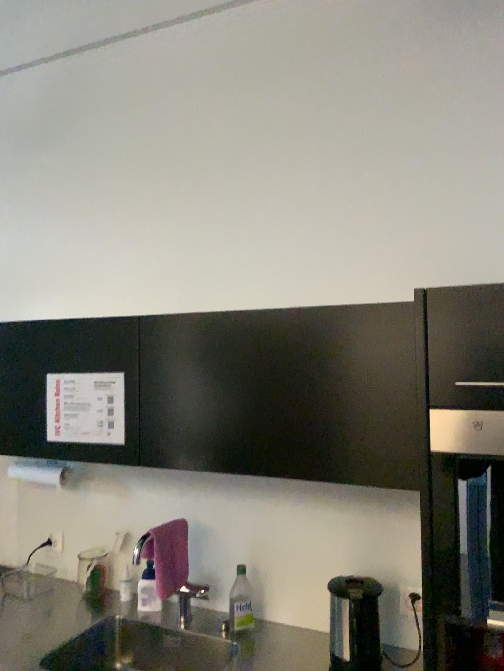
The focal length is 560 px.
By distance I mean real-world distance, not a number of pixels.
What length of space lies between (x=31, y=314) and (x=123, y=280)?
470 millimetres

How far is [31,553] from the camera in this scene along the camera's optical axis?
224 cm

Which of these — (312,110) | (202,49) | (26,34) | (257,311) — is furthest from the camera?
(26,34)

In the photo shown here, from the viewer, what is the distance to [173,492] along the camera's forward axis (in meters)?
2.00

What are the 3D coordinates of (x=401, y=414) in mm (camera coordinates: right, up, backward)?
(348, -199, -1294)

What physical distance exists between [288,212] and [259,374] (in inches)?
24.6

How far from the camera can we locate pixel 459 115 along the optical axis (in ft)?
5.33

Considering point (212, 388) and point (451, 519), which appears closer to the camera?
point (451, 519)

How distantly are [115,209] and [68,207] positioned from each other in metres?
0.24

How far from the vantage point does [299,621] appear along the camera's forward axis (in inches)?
69.5

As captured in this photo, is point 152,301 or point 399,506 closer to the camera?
point 399,506

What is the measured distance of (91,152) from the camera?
219 cm

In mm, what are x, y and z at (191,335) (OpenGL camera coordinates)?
(-167, -21, -1574)

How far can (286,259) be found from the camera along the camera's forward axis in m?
1.84

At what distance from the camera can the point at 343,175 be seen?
1.77 meters

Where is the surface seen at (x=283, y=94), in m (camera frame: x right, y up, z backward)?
(0.11, 0.78, -1.86)

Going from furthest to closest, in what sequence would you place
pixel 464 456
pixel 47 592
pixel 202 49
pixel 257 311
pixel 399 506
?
pixel 47 592
pixel 202 49
pixel 399 506
pixel 257 311
pixel 464 456

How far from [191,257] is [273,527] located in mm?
958

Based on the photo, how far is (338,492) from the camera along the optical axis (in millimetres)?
1706

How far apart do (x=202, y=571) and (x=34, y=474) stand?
741 millimetres

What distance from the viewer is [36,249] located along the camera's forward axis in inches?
90.5

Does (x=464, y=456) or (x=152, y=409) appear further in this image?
(x=152, y=409)

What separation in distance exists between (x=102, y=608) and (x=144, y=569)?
220 mm
